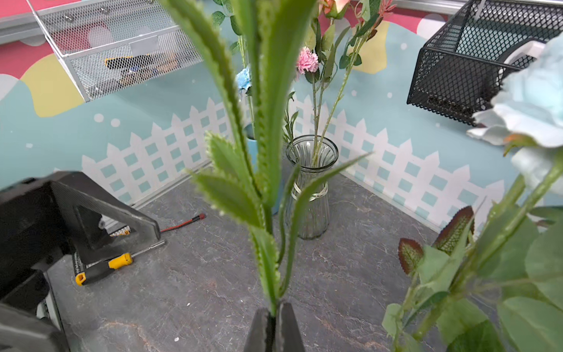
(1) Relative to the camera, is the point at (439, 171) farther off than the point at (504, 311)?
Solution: Yep
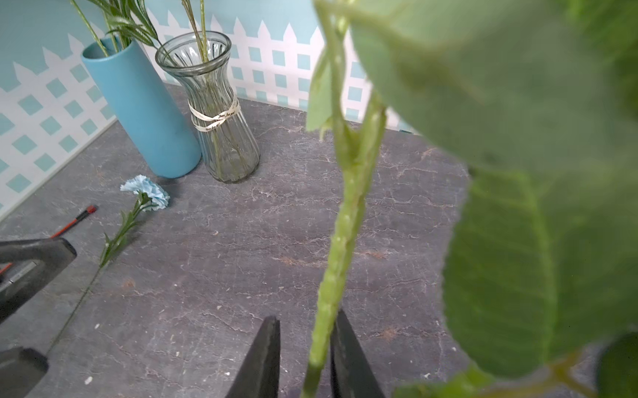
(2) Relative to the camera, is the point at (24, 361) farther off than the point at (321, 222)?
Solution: Nope
